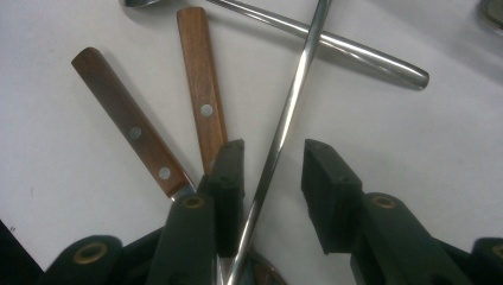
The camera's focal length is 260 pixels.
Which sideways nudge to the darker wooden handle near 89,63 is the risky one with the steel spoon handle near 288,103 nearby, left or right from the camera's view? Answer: Right.
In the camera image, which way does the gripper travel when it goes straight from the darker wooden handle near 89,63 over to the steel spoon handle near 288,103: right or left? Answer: Right.
